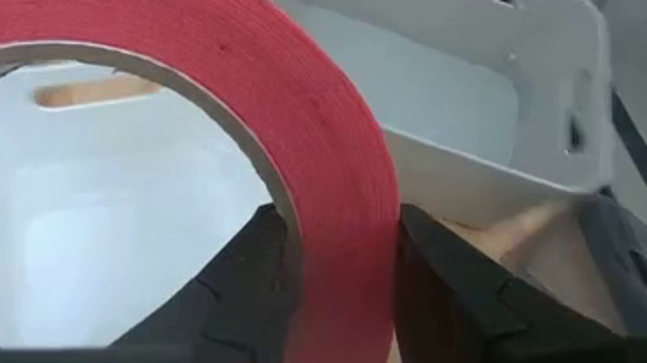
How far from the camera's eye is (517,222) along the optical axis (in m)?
0.36

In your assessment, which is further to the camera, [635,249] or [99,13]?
[635,249]

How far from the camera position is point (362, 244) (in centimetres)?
9.8

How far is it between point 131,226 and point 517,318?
25.5 centimetres

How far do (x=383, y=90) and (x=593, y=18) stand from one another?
0.13 meters

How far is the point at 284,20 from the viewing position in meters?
0.09

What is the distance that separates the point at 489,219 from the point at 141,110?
0.20 meters

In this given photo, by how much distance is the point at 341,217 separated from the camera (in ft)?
0.32

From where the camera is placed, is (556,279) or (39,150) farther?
(556,279)

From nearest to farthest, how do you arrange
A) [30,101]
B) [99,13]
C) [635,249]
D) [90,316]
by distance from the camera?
[99,13] → [30,101] → [90,316] → [635,249]

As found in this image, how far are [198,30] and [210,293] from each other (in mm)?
42

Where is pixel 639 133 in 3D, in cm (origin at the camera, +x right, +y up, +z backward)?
(85.3, 13.5, -160.2)

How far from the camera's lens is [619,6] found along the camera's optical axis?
5.947 ft

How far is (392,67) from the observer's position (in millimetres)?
386

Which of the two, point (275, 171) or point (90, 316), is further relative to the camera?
point (90, 316)

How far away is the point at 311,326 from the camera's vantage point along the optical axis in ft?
0.33

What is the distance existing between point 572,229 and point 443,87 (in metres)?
0.12

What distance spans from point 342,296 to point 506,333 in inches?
1.55

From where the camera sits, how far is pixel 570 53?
349 millimetres

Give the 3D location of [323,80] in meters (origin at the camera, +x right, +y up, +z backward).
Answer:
(0.000, 0.016, -0.092)

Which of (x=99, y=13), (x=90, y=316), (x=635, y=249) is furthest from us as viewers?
(x=635, y=249)

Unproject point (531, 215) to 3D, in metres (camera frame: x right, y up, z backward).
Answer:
(0.125, -0.020, -0.359)

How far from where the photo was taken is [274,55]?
9.0 centimetres
